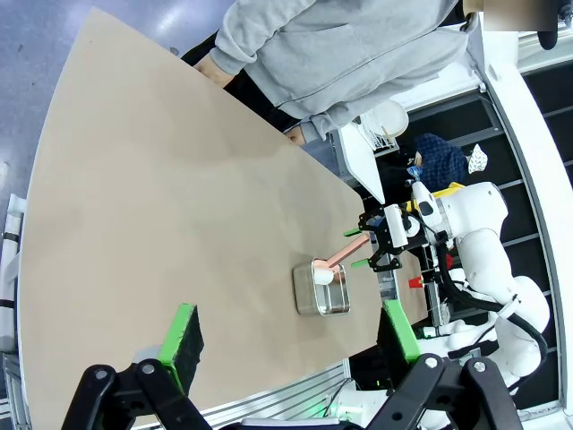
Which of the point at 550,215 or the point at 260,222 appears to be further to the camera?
the point at 550,215

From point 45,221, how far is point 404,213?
56.9cm

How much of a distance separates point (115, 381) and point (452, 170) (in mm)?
2952

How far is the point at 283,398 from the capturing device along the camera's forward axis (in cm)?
76.5

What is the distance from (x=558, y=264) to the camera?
3.06m

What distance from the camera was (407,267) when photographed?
238.7cm

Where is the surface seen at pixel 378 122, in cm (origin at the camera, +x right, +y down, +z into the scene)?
(60.3, -63.7, 200.3)

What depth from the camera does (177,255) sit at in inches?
17.11

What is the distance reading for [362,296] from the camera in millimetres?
1025

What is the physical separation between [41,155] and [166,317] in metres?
0.25

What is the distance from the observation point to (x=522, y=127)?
11.667ft

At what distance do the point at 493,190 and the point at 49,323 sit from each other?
2.386ft

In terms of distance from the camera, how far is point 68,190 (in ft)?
1.02

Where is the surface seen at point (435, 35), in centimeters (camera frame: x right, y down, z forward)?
(32.8, -40.4, 58.0)

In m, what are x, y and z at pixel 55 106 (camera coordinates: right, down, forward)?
(-0.281, -0.139, 0.309)

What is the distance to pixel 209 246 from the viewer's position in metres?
0.50

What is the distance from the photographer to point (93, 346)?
11.37 inches

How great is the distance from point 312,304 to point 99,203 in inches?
17.63

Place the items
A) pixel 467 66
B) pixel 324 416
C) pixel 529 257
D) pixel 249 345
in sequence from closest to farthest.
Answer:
pixel 249 345, pixel 324 416, pixel 529 257, pixel 467 66

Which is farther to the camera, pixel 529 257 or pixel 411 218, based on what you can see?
pixel 529 257

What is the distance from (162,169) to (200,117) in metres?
0.16

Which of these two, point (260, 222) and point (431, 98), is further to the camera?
point (431, 98)

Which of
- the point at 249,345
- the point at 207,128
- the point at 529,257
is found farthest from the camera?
the point at 529,257
